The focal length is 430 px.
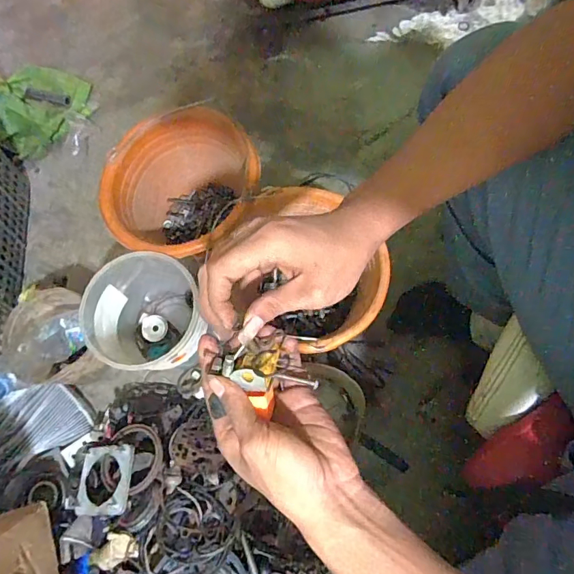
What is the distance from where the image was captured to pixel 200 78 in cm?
95.2

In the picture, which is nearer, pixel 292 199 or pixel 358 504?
pixel 358 504

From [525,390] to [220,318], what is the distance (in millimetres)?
399

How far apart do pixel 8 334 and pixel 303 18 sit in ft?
2.765

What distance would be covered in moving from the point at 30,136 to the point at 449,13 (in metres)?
0.914

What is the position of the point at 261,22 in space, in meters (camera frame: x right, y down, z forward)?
(-0.056, -0.581, 0.945)

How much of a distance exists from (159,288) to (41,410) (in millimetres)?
272

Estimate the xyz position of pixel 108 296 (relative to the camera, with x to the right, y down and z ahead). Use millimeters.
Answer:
(-285, 16, 687)

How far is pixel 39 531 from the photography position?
0.576 m

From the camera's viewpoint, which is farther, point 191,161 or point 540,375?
point 191,161

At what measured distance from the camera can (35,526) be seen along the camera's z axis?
1.877ft

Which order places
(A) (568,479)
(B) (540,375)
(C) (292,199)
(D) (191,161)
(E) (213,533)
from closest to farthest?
(A) (568,479) → (B) (540,375) → (E) (213,533) → (C) (292,199) → (D) (191,161)

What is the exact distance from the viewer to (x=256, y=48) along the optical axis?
928mm

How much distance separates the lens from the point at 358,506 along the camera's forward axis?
301 millimetres

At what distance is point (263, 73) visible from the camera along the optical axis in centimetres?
94.5

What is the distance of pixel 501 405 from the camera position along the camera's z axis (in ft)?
1.722

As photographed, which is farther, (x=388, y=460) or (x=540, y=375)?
(x=388, y=460)

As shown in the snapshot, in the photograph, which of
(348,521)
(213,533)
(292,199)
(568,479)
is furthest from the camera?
(292,199)

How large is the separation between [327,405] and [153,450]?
27.8cm

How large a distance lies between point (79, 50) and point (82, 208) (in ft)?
1.314

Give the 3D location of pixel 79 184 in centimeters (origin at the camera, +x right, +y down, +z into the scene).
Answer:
(-40.7, -20.1, 84.6)

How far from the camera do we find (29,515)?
0.575 metres

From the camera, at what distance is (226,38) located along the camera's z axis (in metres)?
0.945
